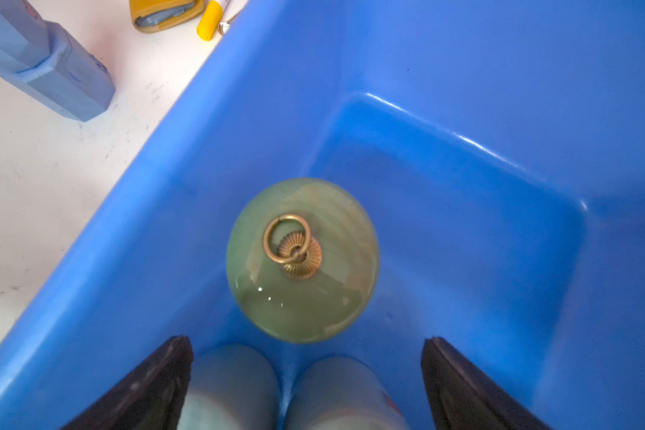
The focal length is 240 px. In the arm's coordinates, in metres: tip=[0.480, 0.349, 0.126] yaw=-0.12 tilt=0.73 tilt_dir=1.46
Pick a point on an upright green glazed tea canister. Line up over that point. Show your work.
Upright green glazed tea canister: pixel (305, 309)
Going straight down, the gripper lands at: (313, 340)
Offset right in the image ≈ -0.004 m
Offset up in the image ≈ 0.014 m
Image right, in the arm's axes = (cos(yaw), sin(yaw)) = (cos(-0.12), sin(-0.12)) = (0.993, -0.120)
Image up, in the arm's axes = (-sin(yaw), cos(yaw)) = (0.120, 0.993)
Move = offset right · image right + offset up · image up = -0.004 · (0.993, -0.120) + 0.014 · (0.120, 0.993) = (-0.002, 0.014) m
Target = tip + move = (0.480, 0.349) + (-0.002, 0.014) = (0.478, 0.363) m
Distance to move = √((-0.002)² + 0.014²) = 0.014 m
Already lined up (within 0.02 m)? 0.014 < 0.02, so yes
